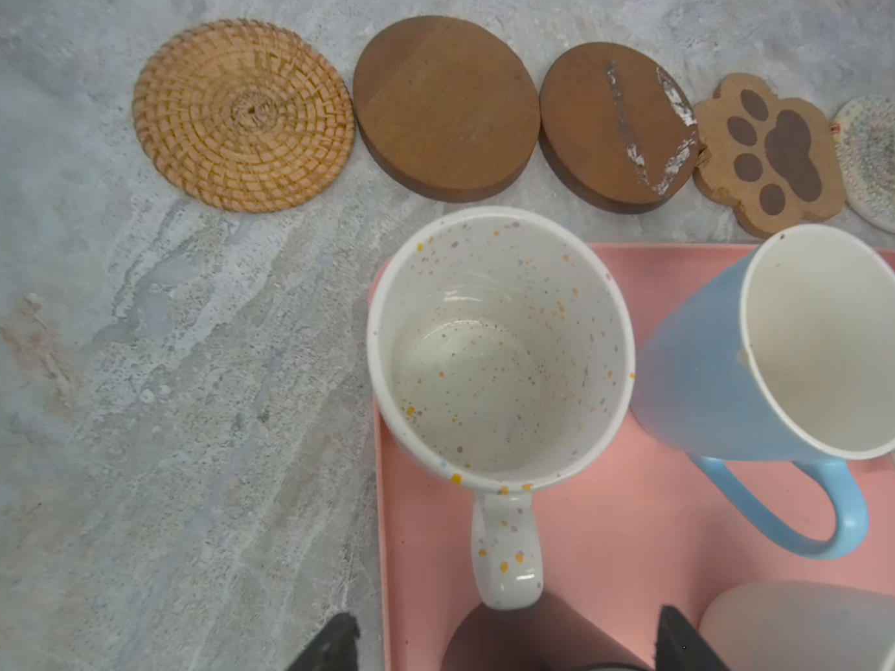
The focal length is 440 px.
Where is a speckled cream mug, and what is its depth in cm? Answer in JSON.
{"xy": [498, 325], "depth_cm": 22.8}
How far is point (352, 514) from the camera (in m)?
0.211
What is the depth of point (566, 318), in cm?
17.8
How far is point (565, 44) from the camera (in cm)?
29.0
